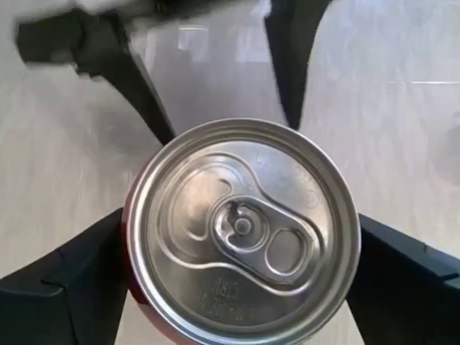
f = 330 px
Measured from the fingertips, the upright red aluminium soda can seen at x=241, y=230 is 1.2 centimetres away.
